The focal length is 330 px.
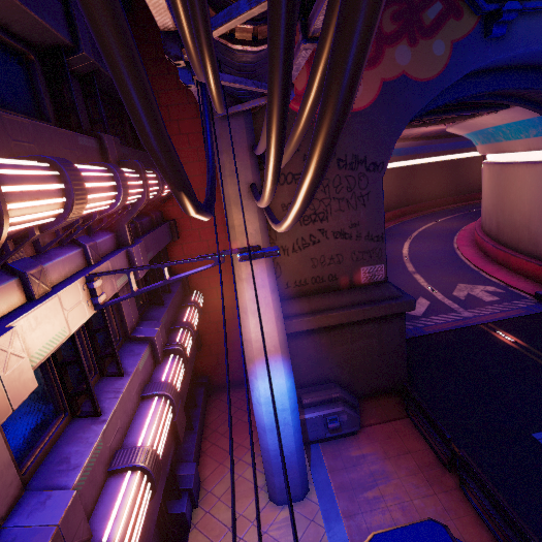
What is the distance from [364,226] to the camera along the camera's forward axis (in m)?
11.6

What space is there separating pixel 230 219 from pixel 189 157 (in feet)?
14.3

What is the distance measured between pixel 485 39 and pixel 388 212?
39.8 m

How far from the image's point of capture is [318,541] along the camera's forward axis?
8440 mm

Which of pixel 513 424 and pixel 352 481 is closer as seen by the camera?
pixel 352 481

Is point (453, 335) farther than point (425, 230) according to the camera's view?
No

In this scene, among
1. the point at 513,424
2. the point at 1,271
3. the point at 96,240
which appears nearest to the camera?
the point at 1,271

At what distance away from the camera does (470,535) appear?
7948mm

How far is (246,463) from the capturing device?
36.3 ft

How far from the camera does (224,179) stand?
9169 mm

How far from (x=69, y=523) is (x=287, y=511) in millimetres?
6891

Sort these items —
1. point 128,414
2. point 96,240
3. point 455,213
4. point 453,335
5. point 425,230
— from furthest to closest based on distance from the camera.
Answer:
point 455,213, point 425,230, point 453,335, point 96,240, point 128,414

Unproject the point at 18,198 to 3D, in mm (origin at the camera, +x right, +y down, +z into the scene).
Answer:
(-2487, -724, 3389)

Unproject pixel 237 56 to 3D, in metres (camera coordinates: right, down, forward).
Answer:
(-0.54, -3.62, 5.46)

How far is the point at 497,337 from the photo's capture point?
1591cm

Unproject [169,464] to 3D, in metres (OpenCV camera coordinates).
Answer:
(-2.45, 4.71, 8.43)

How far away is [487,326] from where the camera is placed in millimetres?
16929

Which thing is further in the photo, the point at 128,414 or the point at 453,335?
the point at 453,335

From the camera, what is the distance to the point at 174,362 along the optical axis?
8.52 m

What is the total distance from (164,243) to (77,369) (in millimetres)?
5558

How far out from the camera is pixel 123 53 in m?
1.18

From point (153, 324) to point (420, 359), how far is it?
39.8 feet

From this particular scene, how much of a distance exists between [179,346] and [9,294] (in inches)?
195
